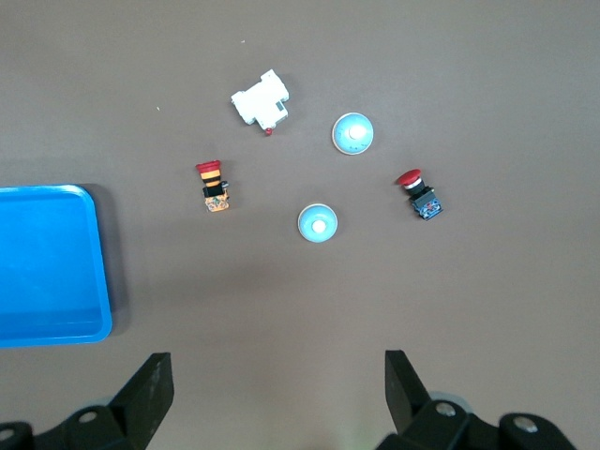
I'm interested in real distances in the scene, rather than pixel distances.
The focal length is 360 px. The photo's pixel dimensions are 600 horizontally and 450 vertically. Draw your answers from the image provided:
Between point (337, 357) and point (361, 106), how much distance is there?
428 mm

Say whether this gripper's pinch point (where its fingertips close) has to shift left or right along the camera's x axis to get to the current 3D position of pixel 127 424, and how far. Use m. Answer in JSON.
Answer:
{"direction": "left", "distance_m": 0.044}

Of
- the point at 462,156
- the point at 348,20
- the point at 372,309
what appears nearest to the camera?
the point at 348,20

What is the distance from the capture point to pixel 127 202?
0.588 meters

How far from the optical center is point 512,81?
0.565 metres

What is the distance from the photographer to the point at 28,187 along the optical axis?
21.59 inches

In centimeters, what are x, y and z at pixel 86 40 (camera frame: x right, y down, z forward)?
(-32.7, -28.2, 54.6)

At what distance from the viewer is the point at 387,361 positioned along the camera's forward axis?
145mm

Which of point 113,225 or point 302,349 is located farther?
point 302,349

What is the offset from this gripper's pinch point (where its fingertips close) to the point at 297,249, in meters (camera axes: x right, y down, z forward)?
(0.003, -0.021, 0.443)

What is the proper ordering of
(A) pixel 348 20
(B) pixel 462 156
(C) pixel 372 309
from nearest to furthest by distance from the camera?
(A) pixel 348 20, (B) pixel 462 156, (C) pixel 372 309

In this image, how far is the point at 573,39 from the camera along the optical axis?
0.555 meters

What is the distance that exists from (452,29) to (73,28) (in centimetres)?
57.5

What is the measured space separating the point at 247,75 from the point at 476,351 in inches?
24.04

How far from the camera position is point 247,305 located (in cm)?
62.2

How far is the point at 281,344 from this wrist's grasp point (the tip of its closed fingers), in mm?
495

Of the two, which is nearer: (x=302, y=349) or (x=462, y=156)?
(x=462, y=156)

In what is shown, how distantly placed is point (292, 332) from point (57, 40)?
1.943ft

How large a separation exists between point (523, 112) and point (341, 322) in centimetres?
45.3

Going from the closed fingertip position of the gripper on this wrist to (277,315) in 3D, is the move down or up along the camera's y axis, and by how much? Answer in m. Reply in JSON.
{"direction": "down", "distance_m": 0.094}

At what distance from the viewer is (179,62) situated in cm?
55.3

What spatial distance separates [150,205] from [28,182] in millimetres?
198

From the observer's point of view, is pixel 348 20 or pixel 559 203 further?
pixel 559 203

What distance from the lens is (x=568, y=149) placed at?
584 millimetres

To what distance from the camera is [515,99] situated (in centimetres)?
56.9

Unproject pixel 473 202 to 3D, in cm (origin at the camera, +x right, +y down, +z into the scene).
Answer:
(28.4, -3.9, 59.7)

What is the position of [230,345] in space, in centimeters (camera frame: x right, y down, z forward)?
(-12.6, 20.9, 63.4)
